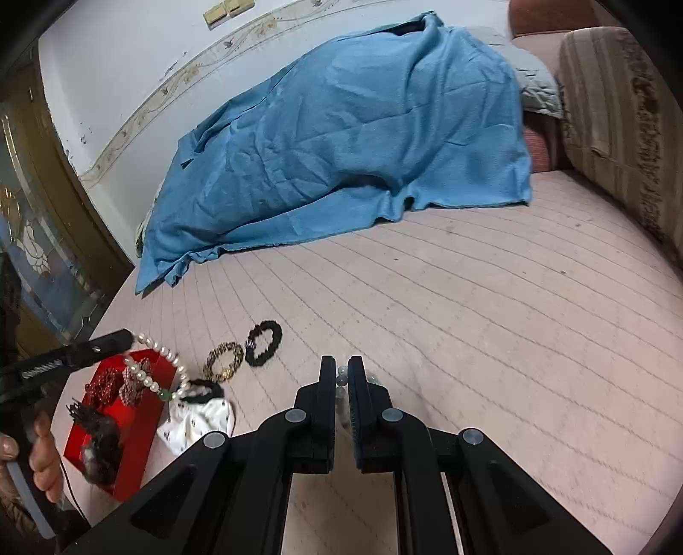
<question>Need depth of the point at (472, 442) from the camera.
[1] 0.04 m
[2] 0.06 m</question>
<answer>2</answer>
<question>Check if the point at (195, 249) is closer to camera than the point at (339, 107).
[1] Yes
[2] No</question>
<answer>2</answer>
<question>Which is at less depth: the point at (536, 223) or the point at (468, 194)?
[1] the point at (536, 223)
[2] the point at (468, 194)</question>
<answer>1</answer>
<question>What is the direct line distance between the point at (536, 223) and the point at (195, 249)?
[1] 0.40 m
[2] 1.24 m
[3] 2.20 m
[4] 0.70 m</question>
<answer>4</answer>
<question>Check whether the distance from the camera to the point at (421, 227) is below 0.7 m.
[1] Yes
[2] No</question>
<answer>1</answer>
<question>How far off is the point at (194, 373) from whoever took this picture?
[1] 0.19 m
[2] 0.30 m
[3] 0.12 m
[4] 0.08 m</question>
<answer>2</answer>
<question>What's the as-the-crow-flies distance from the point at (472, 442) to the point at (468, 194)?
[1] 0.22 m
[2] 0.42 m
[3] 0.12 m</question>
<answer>2</answer>
